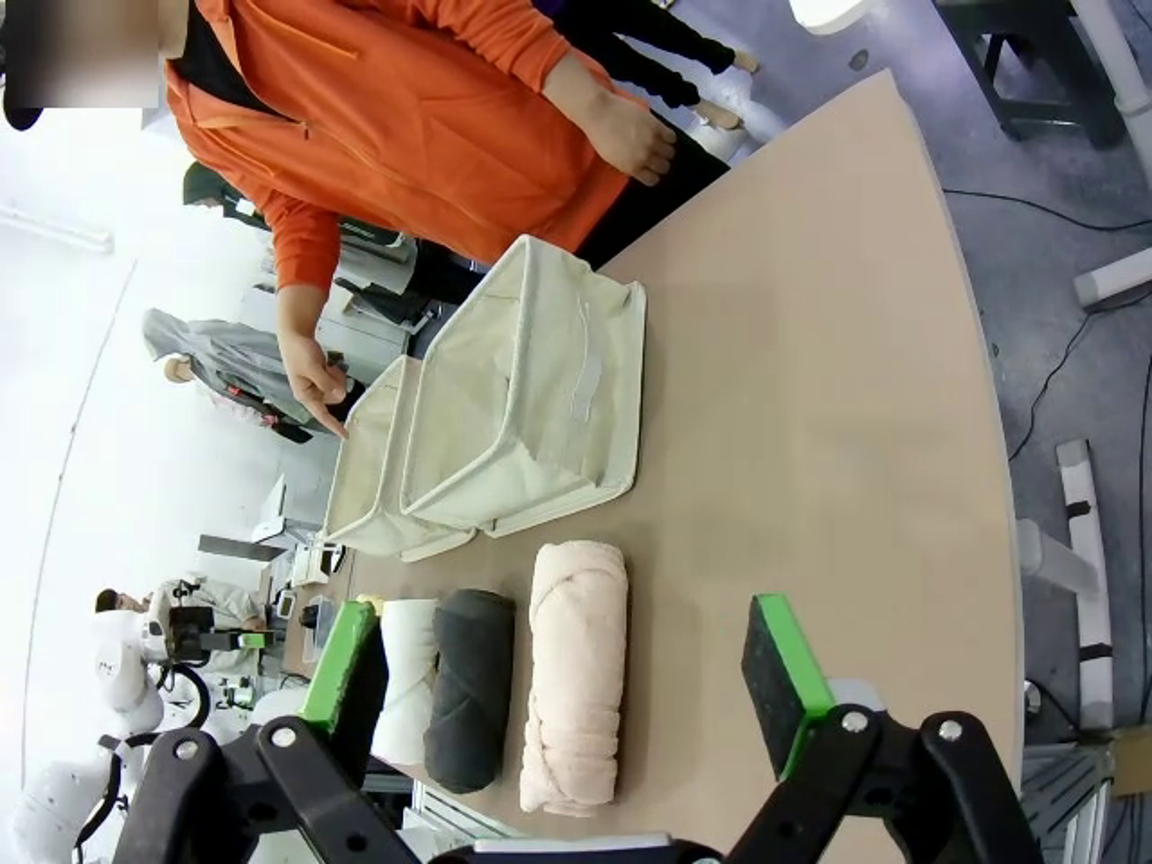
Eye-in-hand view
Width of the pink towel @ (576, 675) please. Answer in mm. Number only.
72

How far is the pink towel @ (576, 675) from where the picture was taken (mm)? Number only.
467

